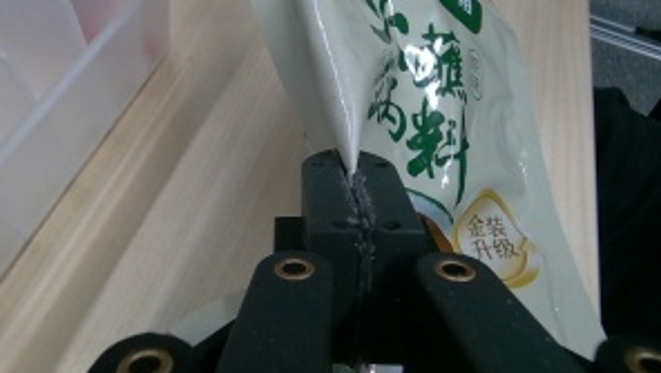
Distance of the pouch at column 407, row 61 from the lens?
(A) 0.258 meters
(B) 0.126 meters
B
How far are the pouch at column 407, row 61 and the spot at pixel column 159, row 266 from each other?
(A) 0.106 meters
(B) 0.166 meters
A
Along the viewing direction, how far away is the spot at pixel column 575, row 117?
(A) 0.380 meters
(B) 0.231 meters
B
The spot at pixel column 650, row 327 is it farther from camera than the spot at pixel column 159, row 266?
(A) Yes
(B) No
A
